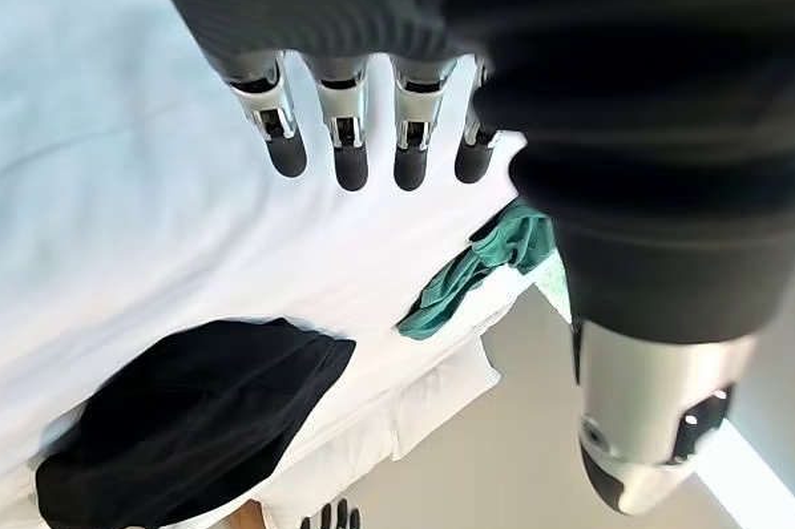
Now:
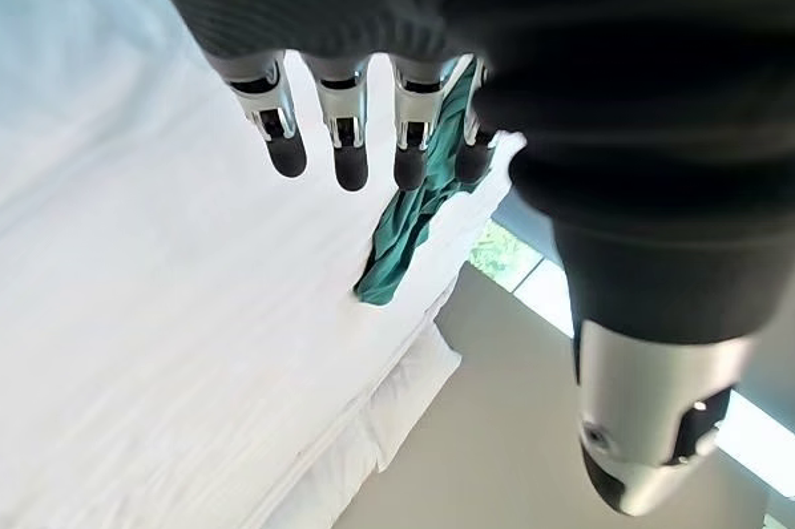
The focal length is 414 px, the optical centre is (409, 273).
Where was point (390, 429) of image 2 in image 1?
[410, 426]
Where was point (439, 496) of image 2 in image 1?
[438, 501]
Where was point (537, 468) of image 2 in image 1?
[540, 507]
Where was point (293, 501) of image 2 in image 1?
[310, 463]
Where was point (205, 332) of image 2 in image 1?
hidden
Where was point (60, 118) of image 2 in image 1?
[165, 267]
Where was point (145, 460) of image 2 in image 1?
hidden
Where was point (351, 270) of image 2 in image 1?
[395, 313]
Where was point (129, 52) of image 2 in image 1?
[223, 225]
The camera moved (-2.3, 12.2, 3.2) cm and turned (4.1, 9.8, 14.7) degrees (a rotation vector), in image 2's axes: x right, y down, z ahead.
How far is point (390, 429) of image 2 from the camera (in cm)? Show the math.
Match in image 1: (410, 426)
Lens distortion: small
With the camera's turn undone = (410, 426) rotated by (-4.1, -9.8, -14.7) degrees = (383, 465)
Disparity in y = 465 - 429 = 36 px
Pixels from centre = 465 - 273 = 192 px
Depth = (focal length · move down - pixels from centre · move ahead) / disparity = (414 · 12.2 - 192 · 3.2) / 36 = (5050.8 - 614.4) / 36 = 4436.4 / 36 = 123.2 cm
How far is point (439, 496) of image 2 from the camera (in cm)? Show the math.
Match in image 1: (438, 501)
Lens distortion: small
With the camera's turn undone = (438, 501) rotated by (-4.1, -9.8, -14.7) degrees = (430, 532)
Disparity in y = 532 - 496 = 36 px
Pixels from centre = 532 - 273 = 259 px
Depth = (focal length · move down - pixels from centre · move ahead) / disparity = (414 · 12.2 - 259 · 3.2) / 36 = (5050.8 - 828.8) / 36 = 4222 / 36 = 117.3 cm
